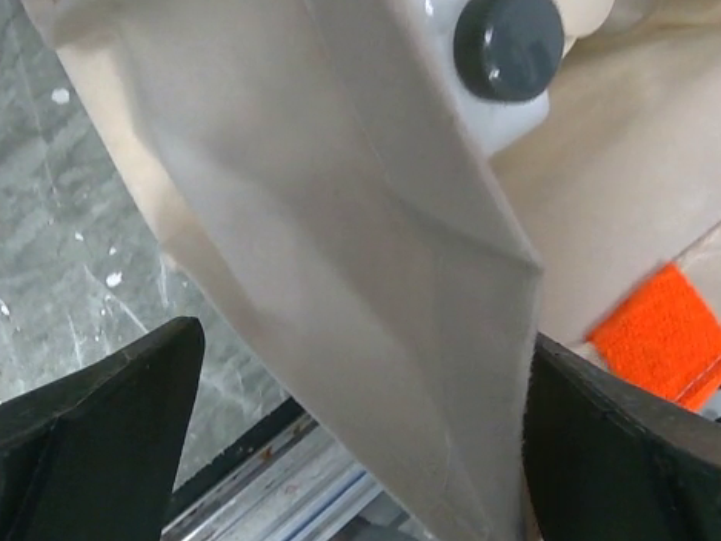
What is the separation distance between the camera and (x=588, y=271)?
176 millimetres

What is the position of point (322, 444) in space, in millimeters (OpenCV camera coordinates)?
(-27, 121, 422)

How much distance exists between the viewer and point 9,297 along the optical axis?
291mm

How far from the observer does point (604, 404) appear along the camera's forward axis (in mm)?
93

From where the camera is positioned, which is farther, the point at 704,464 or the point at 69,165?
the point at 69,165

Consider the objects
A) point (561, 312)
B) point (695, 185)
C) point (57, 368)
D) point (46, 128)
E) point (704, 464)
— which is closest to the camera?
point (704, 464)

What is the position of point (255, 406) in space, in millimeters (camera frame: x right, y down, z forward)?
(-66, 87, 386)

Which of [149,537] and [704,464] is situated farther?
[149,537]

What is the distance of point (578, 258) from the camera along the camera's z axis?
7.07 inches

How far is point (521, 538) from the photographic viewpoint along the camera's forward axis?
0.117m

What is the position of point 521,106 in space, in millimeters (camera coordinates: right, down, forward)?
(56, -56, 205)

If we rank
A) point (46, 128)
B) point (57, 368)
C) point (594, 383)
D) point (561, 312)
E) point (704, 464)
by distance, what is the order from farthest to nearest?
point (57, 368) > point (46, 128) > point (561, 312) > point (594, 383) > point (704, 464)

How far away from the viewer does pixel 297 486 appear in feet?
1.379

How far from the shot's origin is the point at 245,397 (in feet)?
1.244

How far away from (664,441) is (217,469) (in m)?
0.359

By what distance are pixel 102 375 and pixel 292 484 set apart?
0.342m

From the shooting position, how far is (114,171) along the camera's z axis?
299 millimetres

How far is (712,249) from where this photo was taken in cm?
18.0

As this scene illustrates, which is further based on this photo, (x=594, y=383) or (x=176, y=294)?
(x=176, y=294)

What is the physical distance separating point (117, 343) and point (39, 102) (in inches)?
5.11

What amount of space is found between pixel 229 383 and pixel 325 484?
4.67 inches

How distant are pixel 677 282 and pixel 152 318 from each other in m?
0.262

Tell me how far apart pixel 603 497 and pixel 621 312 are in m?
0.083
